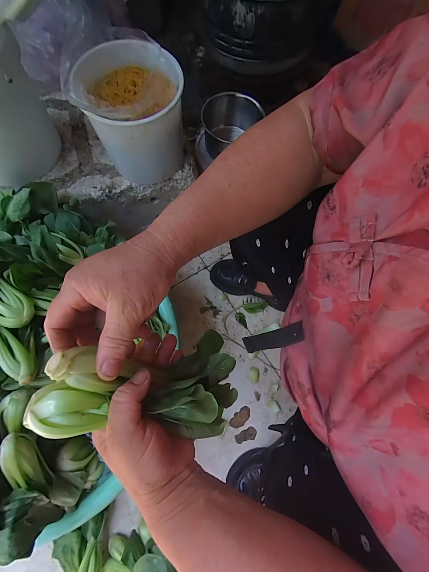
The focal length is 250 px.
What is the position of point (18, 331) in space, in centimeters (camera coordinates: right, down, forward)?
(-31.2, 7.3, 39.2)

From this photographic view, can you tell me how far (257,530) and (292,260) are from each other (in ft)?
0.977

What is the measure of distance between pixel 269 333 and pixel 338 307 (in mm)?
124

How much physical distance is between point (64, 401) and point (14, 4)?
45.6cm

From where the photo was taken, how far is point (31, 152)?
1.703 feet

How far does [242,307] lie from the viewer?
0.714 m

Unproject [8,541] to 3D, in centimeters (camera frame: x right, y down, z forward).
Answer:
(-26.3, 32.5, 31.3)

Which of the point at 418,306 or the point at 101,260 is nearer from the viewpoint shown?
the point at 418,306

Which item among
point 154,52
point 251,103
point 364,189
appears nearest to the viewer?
point 364,189

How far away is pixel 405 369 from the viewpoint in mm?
163

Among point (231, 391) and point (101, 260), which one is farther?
point (231, 391)

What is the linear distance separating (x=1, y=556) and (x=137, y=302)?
403 millimetres

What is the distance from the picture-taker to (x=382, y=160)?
163 mm

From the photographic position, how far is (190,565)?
0.175m

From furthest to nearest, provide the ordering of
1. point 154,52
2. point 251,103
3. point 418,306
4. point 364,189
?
point 251,103 → point 154,52 → point 364,189 → point 418,306

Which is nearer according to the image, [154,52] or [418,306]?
[418,306]

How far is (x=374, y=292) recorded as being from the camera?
0.557 ft

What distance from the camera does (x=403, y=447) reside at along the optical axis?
0.158 meters

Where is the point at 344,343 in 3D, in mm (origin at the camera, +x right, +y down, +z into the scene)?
(101, 44, 190)

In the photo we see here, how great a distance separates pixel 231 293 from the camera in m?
0.722

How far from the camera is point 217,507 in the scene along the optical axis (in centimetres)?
19.4

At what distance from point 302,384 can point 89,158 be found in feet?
2.043

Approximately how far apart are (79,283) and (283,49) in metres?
0.819
